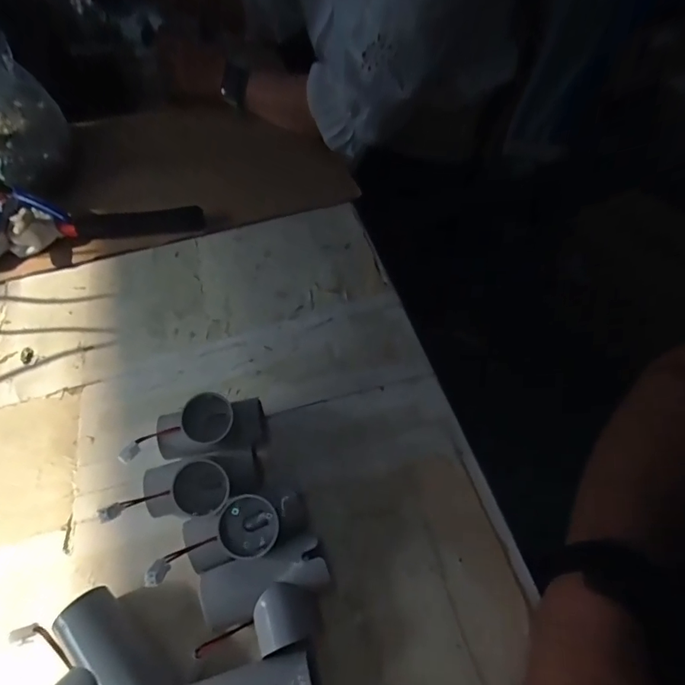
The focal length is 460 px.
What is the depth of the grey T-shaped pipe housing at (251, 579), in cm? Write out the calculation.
Opposite edges: (201, 607), (324, 558)
True size: about 7.9 cm
Size in the image = sqrt((324 - 201)^2 + (607 - 558)^2) = 132 px
Distance = focal length * true size / size in the image = 460 * 7.9 / 132 = 27.5 cm
